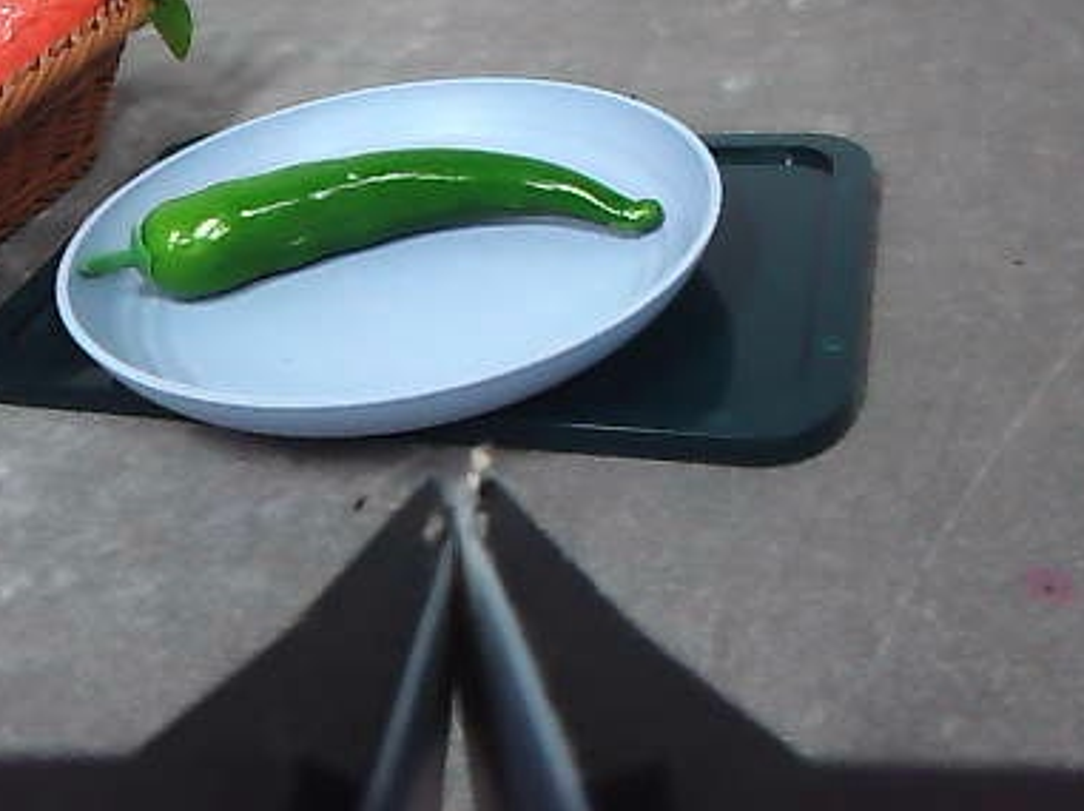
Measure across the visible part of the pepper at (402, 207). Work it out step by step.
Real size ≈ 15.4 cm
Endpoints: (115, 250), (599, 179)
Apparent size = √((599 - 115)² + (250 - 179)²) = 489 px
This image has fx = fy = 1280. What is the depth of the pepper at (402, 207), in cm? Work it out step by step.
Distance from the camera = focal length · real size / apparent size = 1280 · 15.4 / 489 = 40.3 cm
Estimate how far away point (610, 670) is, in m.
0.09
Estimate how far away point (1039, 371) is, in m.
0.33
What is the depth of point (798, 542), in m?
0.29
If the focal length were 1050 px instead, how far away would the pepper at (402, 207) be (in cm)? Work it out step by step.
Distance from the camera = focal length · real size / apparent size = 1050 · 15.4 / 489 = 33.1 cm
